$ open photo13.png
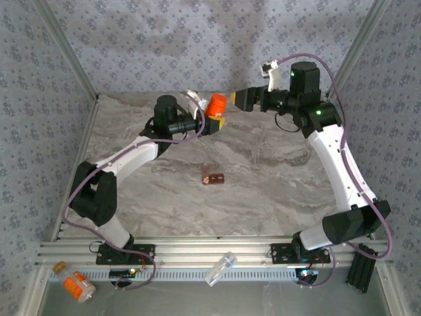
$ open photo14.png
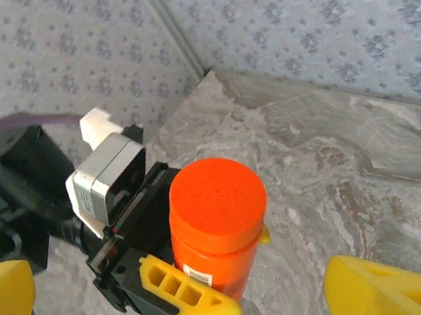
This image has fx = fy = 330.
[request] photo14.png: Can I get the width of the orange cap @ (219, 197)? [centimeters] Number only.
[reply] 4.6
